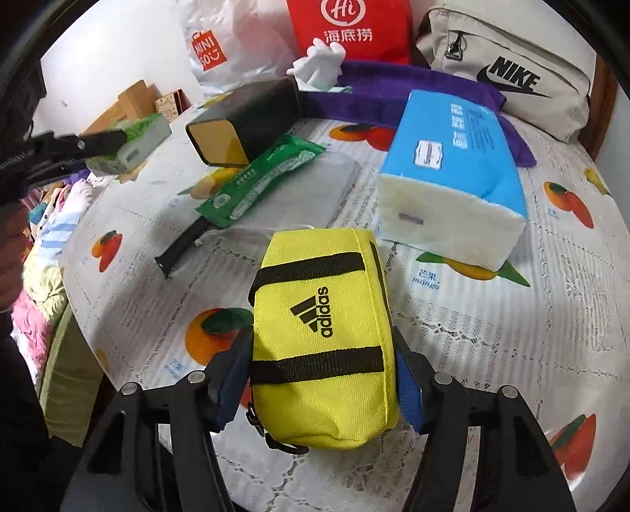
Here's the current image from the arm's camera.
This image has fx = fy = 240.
### How far is point (376, 340) from me, looking through this camera in cm? Round it.
9 cm

### Please tell me whether point (160, 368) or point (516, 192) is farther from the camera.
Point (160, 368)

### What's the depth of point (197, 162) in this frame in cm? Round it.
26 cm

### is point (166, 212) further away than 40 cm from cam
No

### Does point (414, 305) fall at a range of less than 26 cm from the camera?
Yes

### What distance separates point (484, 338) from the camera in cm? Round it.
11 cm

### How far apart are point (376, 340) and point (516, 192) in real space, point to point in cm? Round it.
11 cm

